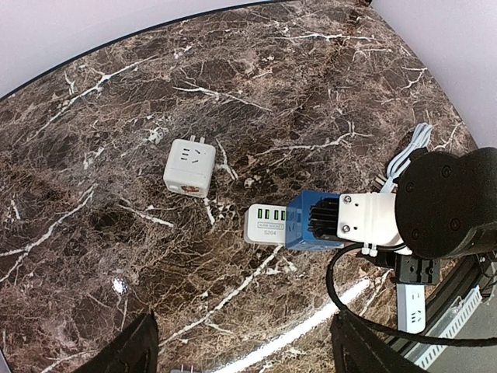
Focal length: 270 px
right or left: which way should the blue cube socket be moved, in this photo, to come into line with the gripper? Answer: Left.
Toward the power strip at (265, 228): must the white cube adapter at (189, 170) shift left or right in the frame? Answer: Right.
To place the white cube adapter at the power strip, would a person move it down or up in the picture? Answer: Down.
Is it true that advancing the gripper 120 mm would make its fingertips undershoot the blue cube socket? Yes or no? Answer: Yes.
